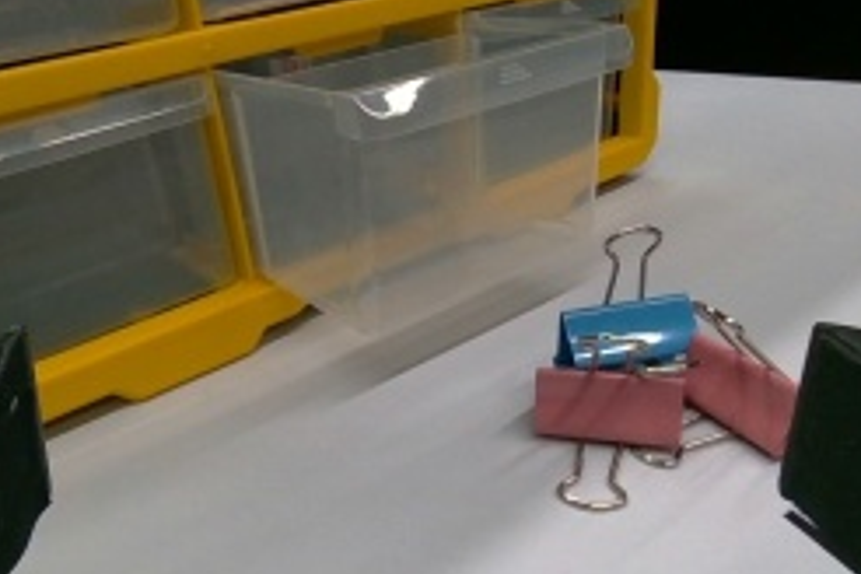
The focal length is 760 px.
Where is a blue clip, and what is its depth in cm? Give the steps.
Pixel: (645, 323)
Endpoints: (559, 337), (695, 326)
Apparent span = sqrt((695 - 559)**2 + (337 - 326)**2) = 136 px
Physical span ~ 4.2 cm
Depth = focal length * physical span / apparent span = 760 * 4.2 / 136 = 23.5 cm
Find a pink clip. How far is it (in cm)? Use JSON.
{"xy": [740, 390], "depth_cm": 21.9}
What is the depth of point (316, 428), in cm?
25.2
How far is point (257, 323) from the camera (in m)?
0.301
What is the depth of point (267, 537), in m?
0.208
